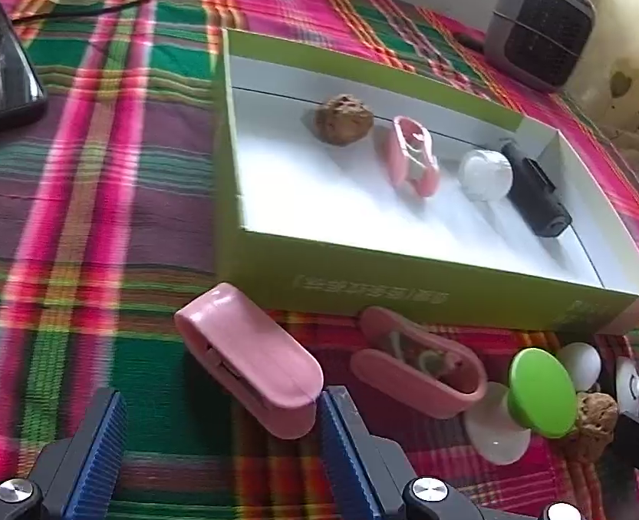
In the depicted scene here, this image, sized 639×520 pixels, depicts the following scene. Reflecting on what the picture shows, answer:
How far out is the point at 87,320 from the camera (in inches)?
5.24

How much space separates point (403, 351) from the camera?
0.15 metres

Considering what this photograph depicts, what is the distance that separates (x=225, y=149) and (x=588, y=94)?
2.547 ft

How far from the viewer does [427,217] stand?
0.745 ft

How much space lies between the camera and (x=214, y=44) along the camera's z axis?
27.5 cm

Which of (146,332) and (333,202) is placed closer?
(146,332)

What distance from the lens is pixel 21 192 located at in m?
0.15

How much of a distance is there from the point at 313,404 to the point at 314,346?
38 millimetres

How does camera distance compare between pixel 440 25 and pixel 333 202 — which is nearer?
pixel 333 202

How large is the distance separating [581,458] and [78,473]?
0.577ft

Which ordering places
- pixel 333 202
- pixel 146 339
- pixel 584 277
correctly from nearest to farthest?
pixel 146 339, pixel 333 202, pixel 584 277

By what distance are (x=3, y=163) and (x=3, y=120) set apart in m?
0.03

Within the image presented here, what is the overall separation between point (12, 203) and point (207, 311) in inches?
3.66

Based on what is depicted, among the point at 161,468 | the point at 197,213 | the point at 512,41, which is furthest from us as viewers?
the point at 512,41

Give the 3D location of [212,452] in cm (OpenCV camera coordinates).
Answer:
(-2.9, 5.4, 12.3)

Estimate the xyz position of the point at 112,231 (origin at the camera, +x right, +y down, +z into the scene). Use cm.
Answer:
(-7.3, -1.1, 15.7)

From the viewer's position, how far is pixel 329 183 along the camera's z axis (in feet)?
0.71

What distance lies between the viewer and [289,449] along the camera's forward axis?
0.13 m

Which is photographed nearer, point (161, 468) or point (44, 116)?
point (161, 468)

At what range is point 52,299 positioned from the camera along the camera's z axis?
0.13 m

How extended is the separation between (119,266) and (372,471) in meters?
0.11

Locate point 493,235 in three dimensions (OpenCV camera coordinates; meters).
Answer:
(0.093, -0.013, 0.240)

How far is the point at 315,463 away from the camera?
13.2cm
